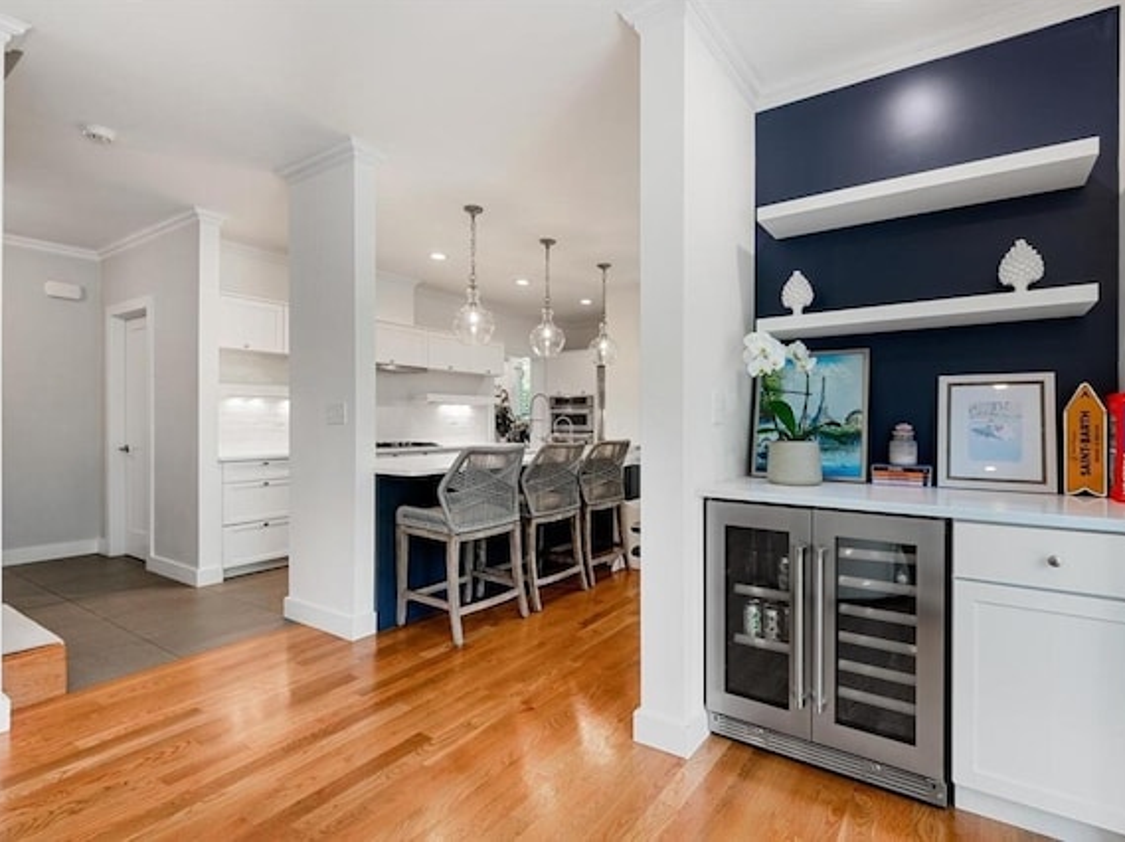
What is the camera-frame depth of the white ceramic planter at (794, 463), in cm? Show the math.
Edge pixels: (766, 463), (821, 463)
True size parallel to the image plane: about 19.9 cm
Size in pixels = 821 - 766 = 55 px
Focal length: about 600 px
Depth = focal length * true size / size in pixels = 600 * 19.9 / 55 = 217.1 cm
